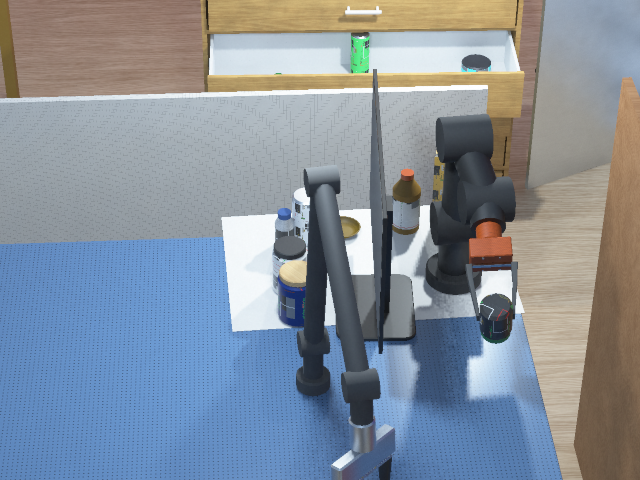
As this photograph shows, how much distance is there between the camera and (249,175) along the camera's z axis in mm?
4092

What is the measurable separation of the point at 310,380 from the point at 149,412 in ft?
1.079

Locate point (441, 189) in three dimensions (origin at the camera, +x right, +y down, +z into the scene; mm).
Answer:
(274, -114, 3729)

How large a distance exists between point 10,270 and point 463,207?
1.028 meters

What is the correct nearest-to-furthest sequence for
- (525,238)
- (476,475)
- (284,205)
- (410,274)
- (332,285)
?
(332,285) → (476,475) → (410,274) → (284,205) → (525,238)

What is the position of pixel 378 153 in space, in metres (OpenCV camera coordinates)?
(0.116, -0.172, 3.279)

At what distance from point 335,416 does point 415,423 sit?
160 mm

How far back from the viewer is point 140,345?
11.380 feet

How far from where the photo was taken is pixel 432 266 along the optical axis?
3631 millimetres

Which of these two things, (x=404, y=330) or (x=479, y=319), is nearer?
(x=479, y=319)

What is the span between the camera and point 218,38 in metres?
4.752

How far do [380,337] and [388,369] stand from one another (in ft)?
0.548

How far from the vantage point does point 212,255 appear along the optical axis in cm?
371.9

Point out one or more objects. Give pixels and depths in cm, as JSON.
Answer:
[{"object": "bottle", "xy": [406, 204], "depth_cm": 373.1}, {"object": "monitor", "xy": [395, 283], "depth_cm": 362.3}]

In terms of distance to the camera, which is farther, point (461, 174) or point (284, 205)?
point (284, 205)

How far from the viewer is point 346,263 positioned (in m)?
2.894

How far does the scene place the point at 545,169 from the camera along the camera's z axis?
5.160 m

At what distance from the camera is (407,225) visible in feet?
12.358
